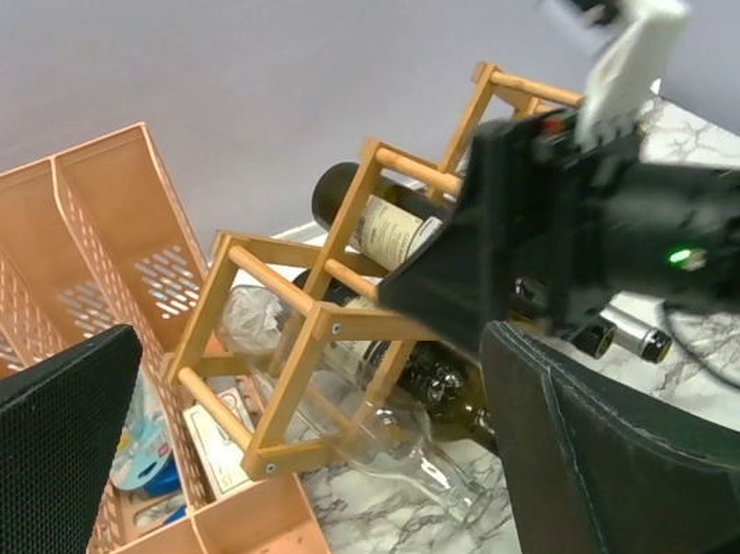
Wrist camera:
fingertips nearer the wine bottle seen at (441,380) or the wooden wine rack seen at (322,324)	wooden wine rack
